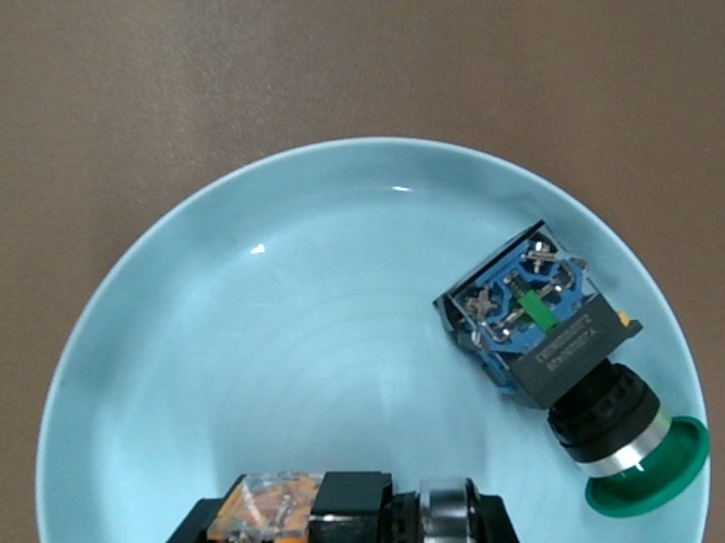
Please report the distance between the lens and the spot at pixel (x=539, y=385).
1: 288 mm
2: 67 mm
3: 139 mm
3
what is distance of the small blue-and-green component at (x=545, y=333) to the camera
1: 79 mm
2: 139 mm
2
The spot at pixel (x=335, y=536) is how far from the camera?
1: 126 mm
2: 66 mm
1
